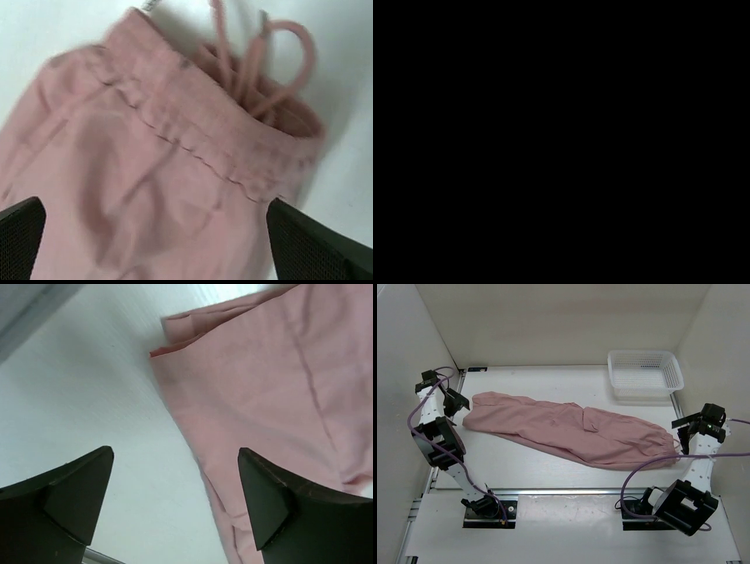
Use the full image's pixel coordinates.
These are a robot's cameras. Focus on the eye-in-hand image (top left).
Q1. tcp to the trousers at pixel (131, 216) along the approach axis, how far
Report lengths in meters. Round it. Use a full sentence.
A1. Moving straight along its axis, the tool tip reaches the level of the trousers at pixel (131, 216) after 0.07 meters.

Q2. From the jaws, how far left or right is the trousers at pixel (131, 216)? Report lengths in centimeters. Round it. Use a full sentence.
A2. Relative to the jaws, the side-to-side position of the trousers at pixel (131, 216) is 2 centimeters left.

